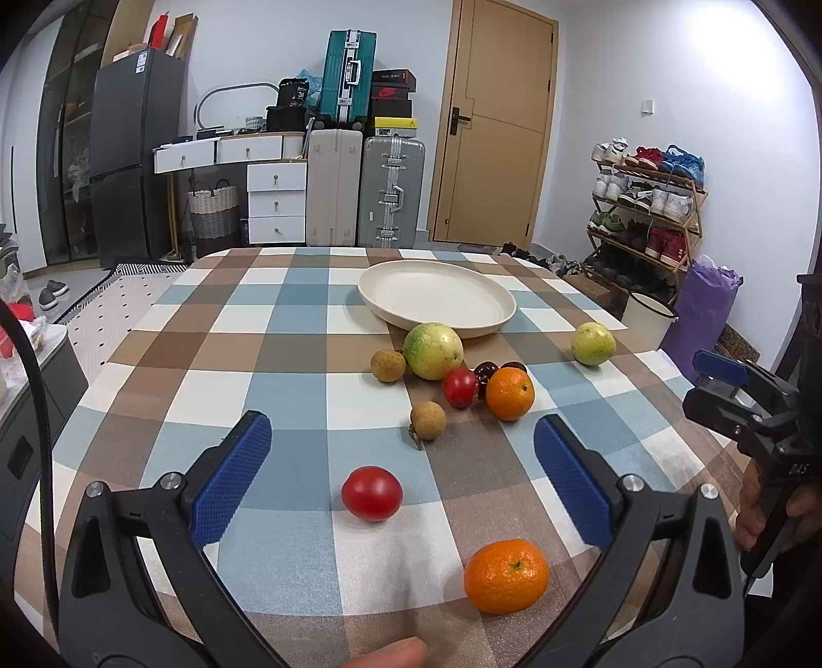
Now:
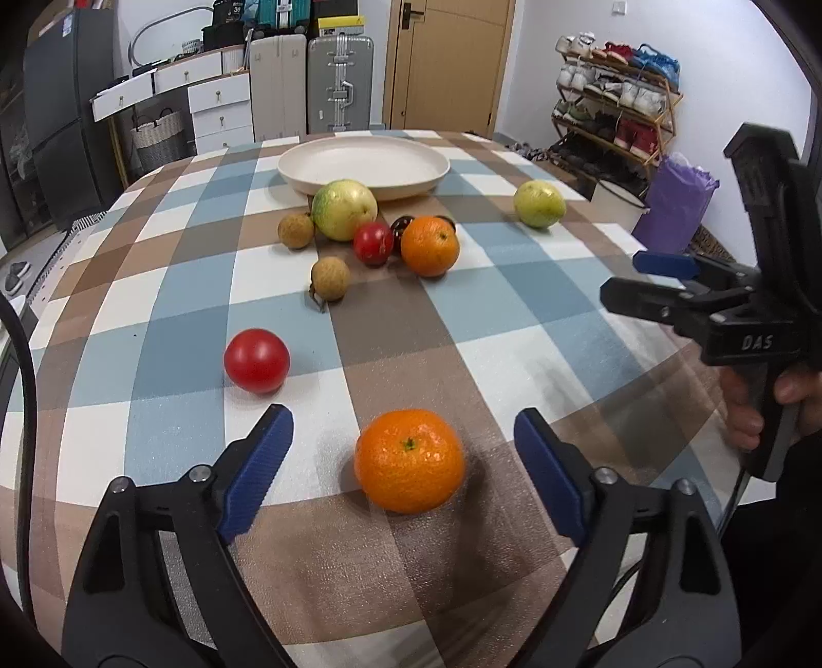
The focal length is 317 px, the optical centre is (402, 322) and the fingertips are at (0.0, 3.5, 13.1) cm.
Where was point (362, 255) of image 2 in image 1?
[452, 398]
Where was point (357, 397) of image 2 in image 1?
[456, 526]
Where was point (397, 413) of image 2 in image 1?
[505, 543]
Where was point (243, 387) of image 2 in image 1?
[357, 514]
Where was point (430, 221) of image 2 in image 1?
[513, 373]
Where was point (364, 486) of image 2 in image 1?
[471, 596]
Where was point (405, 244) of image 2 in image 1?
[491, 393]
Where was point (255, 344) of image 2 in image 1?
[373, 480]
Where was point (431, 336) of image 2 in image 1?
[512, 475]
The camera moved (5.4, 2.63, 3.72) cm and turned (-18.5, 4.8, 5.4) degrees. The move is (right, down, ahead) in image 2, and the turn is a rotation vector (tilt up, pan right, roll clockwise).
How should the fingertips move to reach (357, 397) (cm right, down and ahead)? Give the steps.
In image 1: (456, 526)
Lens distortion: too large to triangulate
Depth by eye ≈ 17.2 cm
Right of the camera = (x − centre x) × depth ÷ focal length = (357 − 402) × 17.2 ÷ 317 = -2.4 cm
Down from the camera = (y − centre y) × depth ÷ focal length = (397 − 322) × 17.2 ÷ 317 = 4.1 cm
From the fingertips = (right, down, depth) − fingertips = (-2.4, 4.1, 17.2) − (0.0, 3.5, 13.1) = (-2.4, 0.6, 4.1) cm
Would closing now pinch that exact spot? no
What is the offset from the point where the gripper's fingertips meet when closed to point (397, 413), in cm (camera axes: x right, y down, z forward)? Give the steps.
In image 1: (505, 543)
Lens distortion: too large to triangulate
Depth by eye ≈ 13.3 cm
Right of the camera ≈ -0.2 cm
Down from the camera ≈ 4.0 cm
From the fingertips = (right, down, depth) − fingertips = (-0.2, 4.0, 13.3) − (0.0, 3.5, 13.1) = (-0.2, 0.5, 0.2) cm
Would closing now pinch that exact spot? yes
